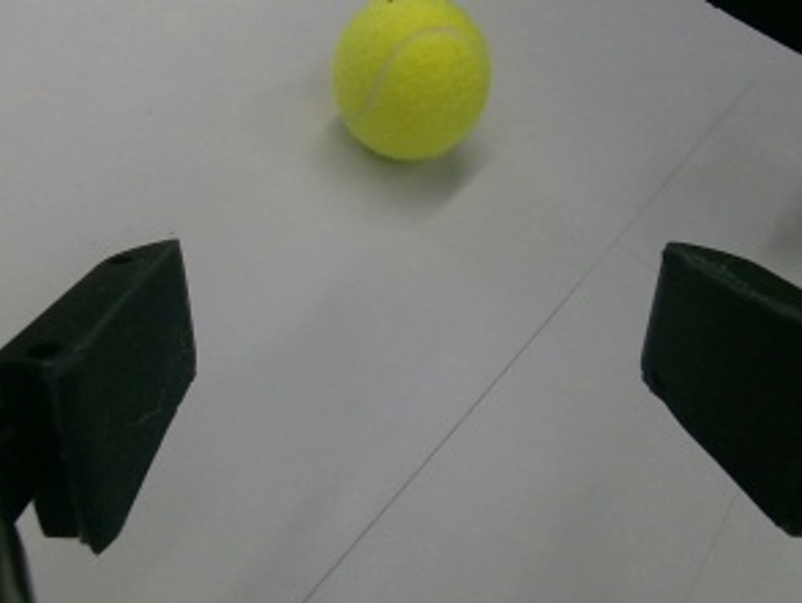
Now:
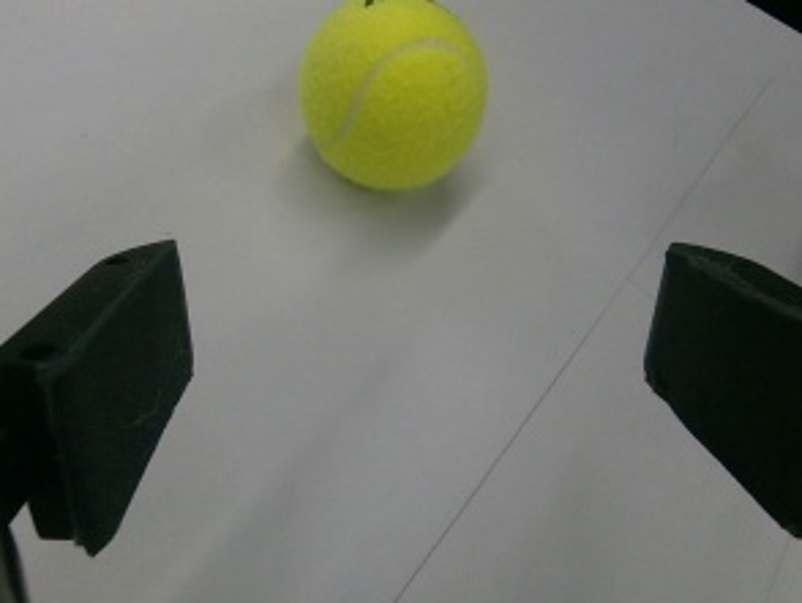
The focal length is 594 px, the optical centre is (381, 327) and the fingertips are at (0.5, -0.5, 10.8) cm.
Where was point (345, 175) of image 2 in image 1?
[368, 146]
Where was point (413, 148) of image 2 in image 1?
[426, 119]
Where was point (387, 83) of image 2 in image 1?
[406, 61]
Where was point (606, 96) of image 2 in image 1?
[600, 92]
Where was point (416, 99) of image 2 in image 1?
[429, 75]
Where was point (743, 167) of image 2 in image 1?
[724, 155]
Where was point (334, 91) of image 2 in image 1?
[361, 70]
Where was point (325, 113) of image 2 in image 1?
[354, 89]
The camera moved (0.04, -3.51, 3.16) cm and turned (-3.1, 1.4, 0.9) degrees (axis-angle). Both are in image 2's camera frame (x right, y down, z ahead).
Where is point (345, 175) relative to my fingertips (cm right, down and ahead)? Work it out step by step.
Same point in image 1: (368, 146)
Lens distortion: small
With the camera's turn undone = (368, 146) rotated by (3.1, -1.4, -0.9) degrees = (350, 110)
Parallax in y = 110 - 175 = -65 px
Pixels from centre = 110 - 327 = -217 px
Depth = (focal length × move down - pixels from centre × move ahead) / parallax = (594 × (-3.51) - (-217) × 3.16) / (-65) = (-2084.94 - (-685.72)) / (-65) = -1399.22 / (-65) = 21.5 cm
Right of the camera = (x - centre x) × depth / focal length = (345 - 381) × 21.5 / 594 = -1.3 cm
Down from the camera = (y - centre y) × depth / focal length = (175 - 327) × 21.5 / 594 = -5.5 cm
From the fingertips = (right, down, depth) - fingertips = (-1.3, -5.5, 21.5) - (0.5, -0.5, 10.8) = (-1.8, -5.0, 10.7) cm
Between the fingers? no
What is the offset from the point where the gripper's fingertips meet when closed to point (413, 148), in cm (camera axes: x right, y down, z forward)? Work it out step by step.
Same point in image 1: (426, 119)
Lens distortion: small
With the camera's turn undone = (426, 119) rotated by (3.1, -1.4, -0.9) degrees = (409, 82)
Parallax in y = 82 - 148 = -66 px
Pixels from centre = 82 - 327 = -245 px
Depth = (focal length × move down - pixels from centre × move ahead) / parallax = (594 × (-3.51) - (-245) × 3.16) / (-66) = (-2084.94 - (-774.2)) / (-66) = -1310.74 / (-66) = 19.9 cm
Right of the camera = (x - centre x) × depth / focal length = (413 - 381) × 19.9 / 594 = 1.1 cm
Down from the camera = (y - centre y) × depth / focal length = (148 - 327) × 19.9 / 594 = -6.0 cm
From the fingertips = (right, down, depth) - fingertips = (1.1, -6.0, 19.9) - (0.5, -0.5, 10.8) = (0.6, -5.5, 9.1) cm
Between the fingers? no
